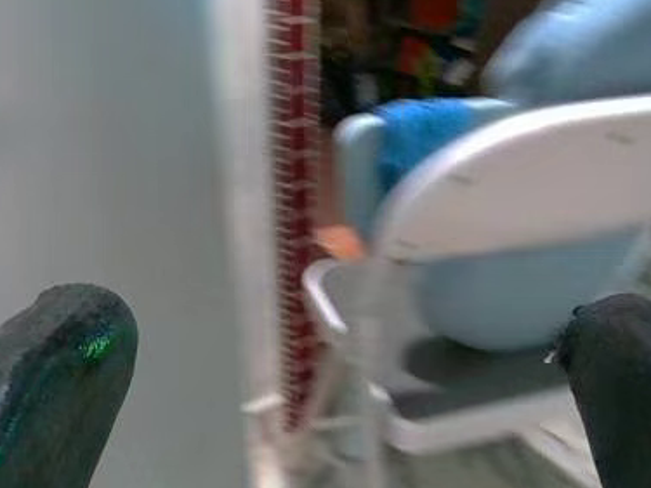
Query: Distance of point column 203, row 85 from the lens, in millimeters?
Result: 548 mm
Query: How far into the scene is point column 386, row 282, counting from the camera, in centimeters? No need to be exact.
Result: 77 cm
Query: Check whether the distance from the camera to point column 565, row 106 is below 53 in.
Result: yes
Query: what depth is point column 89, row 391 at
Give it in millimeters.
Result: 80 mm
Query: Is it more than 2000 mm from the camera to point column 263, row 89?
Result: no
